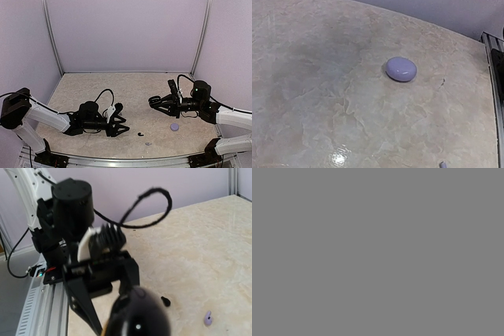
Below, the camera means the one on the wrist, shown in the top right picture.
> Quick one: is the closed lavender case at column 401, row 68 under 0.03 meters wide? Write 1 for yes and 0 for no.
0
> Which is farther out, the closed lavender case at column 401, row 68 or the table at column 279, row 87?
closed lavender case
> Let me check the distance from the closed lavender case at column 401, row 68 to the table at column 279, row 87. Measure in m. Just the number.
0.180
